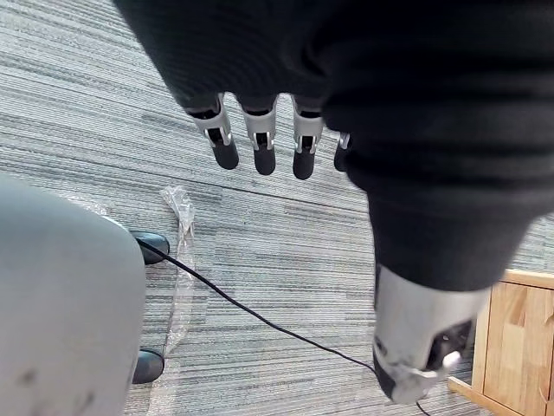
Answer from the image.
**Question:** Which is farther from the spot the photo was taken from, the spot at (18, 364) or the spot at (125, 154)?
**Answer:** The spot at (125, 154)

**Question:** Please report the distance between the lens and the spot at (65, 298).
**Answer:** Approximately 18.0 cm

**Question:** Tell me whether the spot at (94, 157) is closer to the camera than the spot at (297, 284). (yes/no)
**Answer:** Yes

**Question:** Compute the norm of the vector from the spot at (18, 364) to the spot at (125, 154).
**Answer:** Approximately 52.9 cm

